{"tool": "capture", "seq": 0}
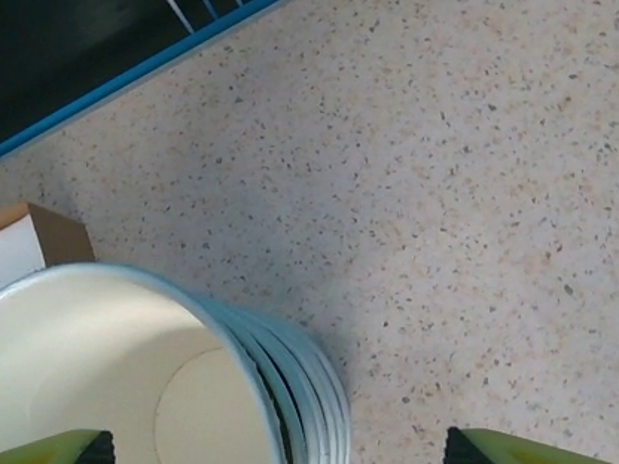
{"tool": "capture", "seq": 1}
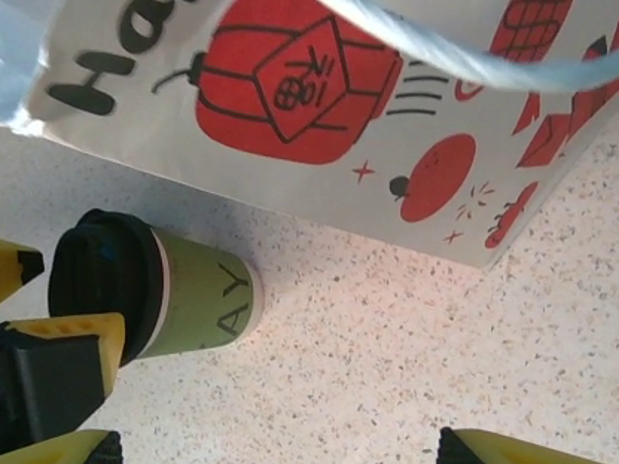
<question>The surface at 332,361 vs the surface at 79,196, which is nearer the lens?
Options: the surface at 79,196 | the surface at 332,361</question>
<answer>the surface at 332,361</answer>
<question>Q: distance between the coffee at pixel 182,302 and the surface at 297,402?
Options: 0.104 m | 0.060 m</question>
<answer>0.104 m</answer>
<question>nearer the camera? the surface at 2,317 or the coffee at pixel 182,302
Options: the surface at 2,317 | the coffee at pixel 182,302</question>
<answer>the coffee at pixel 182,302</answer>
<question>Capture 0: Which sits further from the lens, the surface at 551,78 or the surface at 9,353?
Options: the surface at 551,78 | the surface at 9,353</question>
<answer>the surface at 551,78</answer>
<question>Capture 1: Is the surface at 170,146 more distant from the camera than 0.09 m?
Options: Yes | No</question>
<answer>Yes</answer>
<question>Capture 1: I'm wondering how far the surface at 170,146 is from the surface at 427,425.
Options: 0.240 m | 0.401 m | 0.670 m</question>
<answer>0.240 m</answer>
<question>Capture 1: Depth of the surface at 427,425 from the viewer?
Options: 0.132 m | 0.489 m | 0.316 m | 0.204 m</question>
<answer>0.316 m</answer>
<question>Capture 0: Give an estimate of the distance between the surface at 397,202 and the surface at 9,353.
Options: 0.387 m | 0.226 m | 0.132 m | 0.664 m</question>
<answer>0.226 m</answer>
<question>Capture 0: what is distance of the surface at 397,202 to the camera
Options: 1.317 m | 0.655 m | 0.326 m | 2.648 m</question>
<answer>0.326 m</answer>
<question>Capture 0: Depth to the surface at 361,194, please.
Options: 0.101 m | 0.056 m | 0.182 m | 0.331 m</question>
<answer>0.331 m</answer>
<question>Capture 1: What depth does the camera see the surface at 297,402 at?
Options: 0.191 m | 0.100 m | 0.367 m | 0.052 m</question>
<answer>0.367 m</answer>
